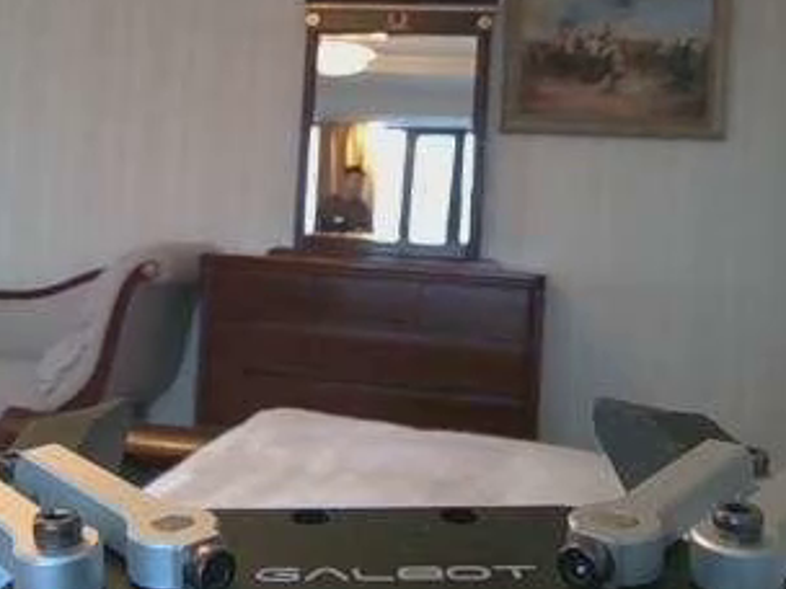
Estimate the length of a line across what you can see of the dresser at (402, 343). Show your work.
Physical size ≈ 109.2 cm
Edges: (202, 336), (538, 348)
Size in pixels = sqrt((538 - 202)^2 + (348 - 336)^2) = 336 px
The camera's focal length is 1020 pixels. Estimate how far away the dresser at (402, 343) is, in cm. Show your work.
Distance = focal length * physical size / size in pixels = 1020 * 109.2 / 336 = 331.5 cm
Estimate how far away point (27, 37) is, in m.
4.04
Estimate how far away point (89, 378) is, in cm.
319.0
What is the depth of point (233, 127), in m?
3.86
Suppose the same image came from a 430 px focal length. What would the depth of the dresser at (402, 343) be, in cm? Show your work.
Distance = focal length * physical size / size in pixels = 430 * 109.2 / 336 = 139.8 cm
